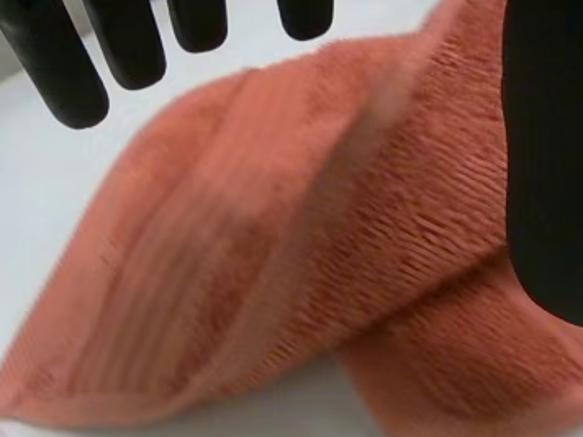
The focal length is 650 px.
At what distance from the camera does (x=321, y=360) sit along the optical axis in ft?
0.551

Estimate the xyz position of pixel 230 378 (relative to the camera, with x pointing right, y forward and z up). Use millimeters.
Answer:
(-16, 165, -41)

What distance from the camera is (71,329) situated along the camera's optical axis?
0.657 feet

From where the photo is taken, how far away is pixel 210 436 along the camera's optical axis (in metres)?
0.158

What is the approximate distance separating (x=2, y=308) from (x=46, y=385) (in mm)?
65

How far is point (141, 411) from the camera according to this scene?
0.555 ft

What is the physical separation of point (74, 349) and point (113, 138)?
0.603ft

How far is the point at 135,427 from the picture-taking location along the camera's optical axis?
167 mm

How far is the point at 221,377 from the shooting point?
165mm

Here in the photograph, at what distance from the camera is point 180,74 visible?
1.338 feet

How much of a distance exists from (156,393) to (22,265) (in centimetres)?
12.4

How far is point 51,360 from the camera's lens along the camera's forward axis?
195 mm

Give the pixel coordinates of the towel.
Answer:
(266, 241)

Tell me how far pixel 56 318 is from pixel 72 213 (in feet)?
0.299

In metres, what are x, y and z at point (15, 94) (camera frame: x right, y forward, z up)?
(-0.240, 0.559, 0.108)
